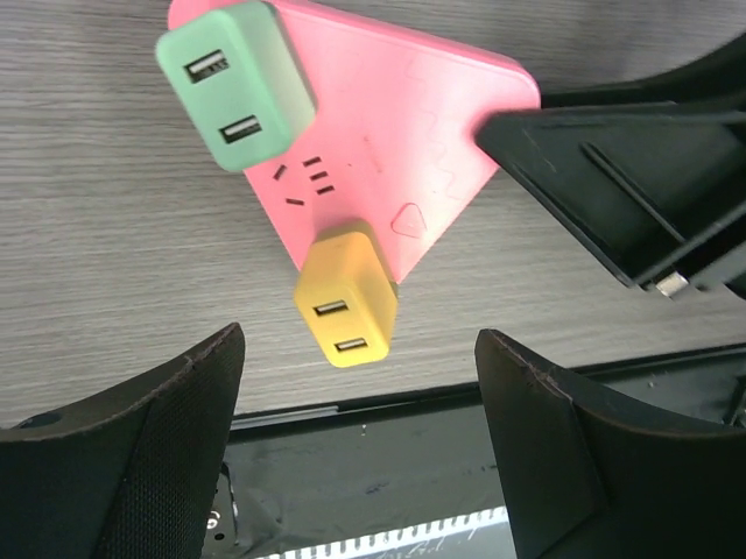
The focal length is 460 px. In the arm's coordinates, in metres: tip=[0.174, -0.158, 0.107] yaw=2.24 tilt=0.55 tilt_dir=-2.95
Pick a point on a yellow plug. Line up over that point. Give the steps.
Yellow plug: at (345, 291)
Spot straight below the gripper: (354, 321)
Gap right in the picture ≈ -0.004 m
Gap up in the picture ≈ 0.012 m
Picture right, in the arm's axes = (cos(yaw), sin(yaw)) = (cos(2.24), sin(2.24)) = (-0.620, 0.784)
Picture up, in the arm's axes = (-sin(yaw), cos(yaw)) = (-0.784, -0.620)
Move = gap right × picture right + gap up × picture up = -0.004 × (-0.620, 0.784) + 0.012 × (-0.784, -0.620) = (-0.007, -0.011) m
New position = tip + move = (0.174, -0.158) + (-0.007, -0.011) = (0.167, -0.169) m
Length of the move = √((-0.007)² + (-0.011)²) = 0.013 m
Lined up before moving (within 0.02 m)? 0.013 < 0.02, so yes
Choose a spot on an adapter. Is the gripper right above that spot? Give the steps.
Adapter: at (387, 157)
Spot straight below the gripper: (354, 321)
Gap right in the picture ≈ 0.021 m
Gap up in the picture ≈ 0.051 m
Picture right, in the arm's axes = (cos(yaw), sin(yaw)) = (cos(2.24), sin(2.24)) = (-0.620, 0.784)
Picture up, in the arm's axes = (-sin(yaw), cos(yaw)) = (-0.784, -0.620)
Move = gap right × picture right + gap up × picture up = 0.021 × (-0.620, 0.784) + 0.051 × (-0.784, -0.620) = (-0.053, -0.015) m
New position = tip + move = (0.174, -0.158) + (-0.053, -0.015) = (0.121, -0.173) m
Length of the move = √((-0.053)² + (-0.015)²) = 0.055 m
Lined up (within 0.02 m)? 0.055 ≥ 0.02, so no
